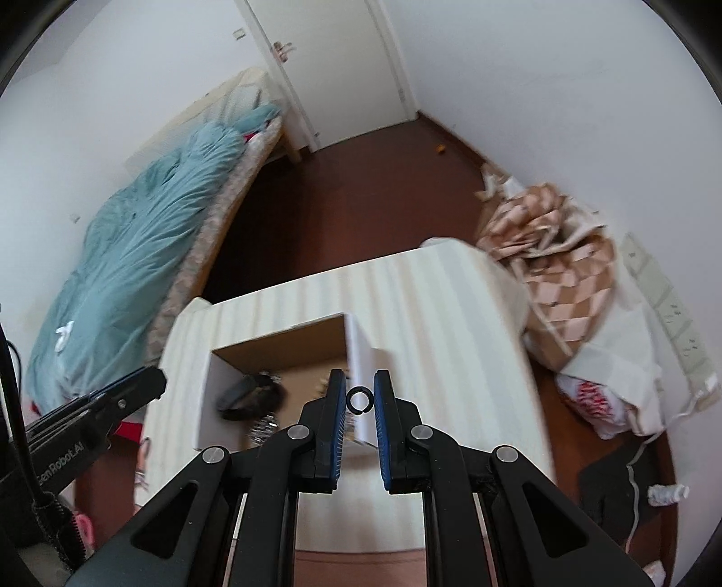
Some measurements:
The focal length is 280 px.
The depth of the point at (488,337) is 10.7 inches.
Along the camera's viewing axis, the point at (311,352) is 12.0 inches out.
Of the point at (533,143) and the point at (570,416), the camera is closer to the point at (570,416).
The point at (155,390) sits 5.3 inches from the camera.
